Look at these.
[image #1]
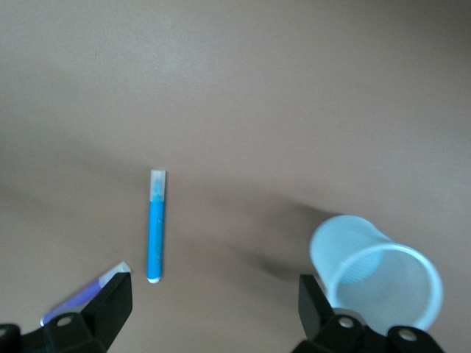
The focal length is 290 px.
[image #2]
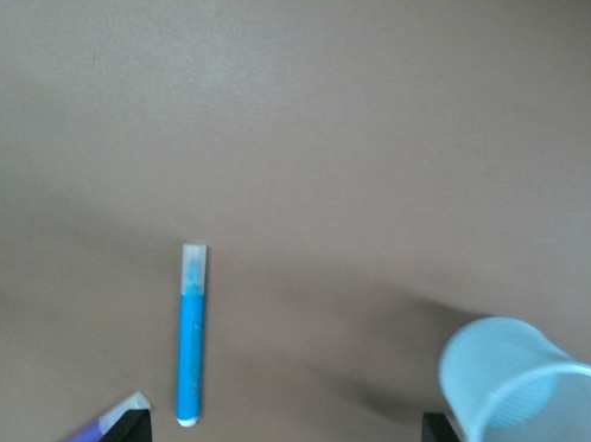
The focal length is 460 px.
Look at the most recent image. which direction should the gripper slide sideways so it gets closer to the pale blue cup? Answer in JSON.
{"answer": "right"}

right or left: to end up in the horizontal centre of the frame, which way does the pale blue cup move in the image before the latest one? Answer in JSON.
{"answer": "left"}

